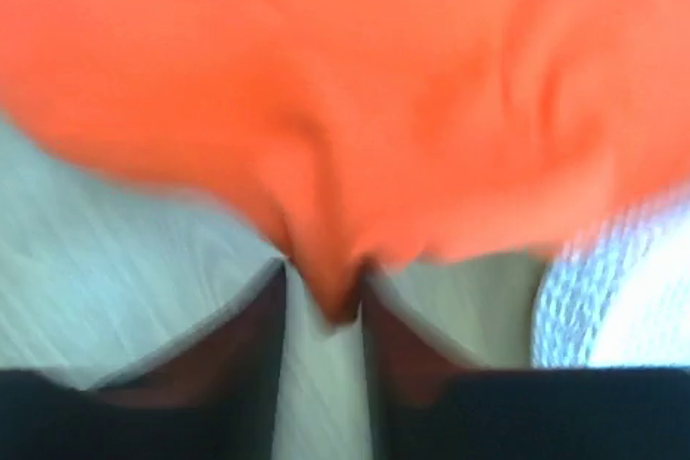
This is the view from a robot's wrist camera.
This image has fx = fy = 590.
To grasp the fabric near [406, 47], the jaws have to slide right.
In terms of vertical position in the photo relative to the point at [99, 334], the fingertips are further up.
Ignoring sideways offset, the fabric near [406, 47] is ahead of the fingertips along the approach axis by 17.3 cm.
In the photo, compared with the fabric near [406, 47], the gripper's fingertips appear lower.
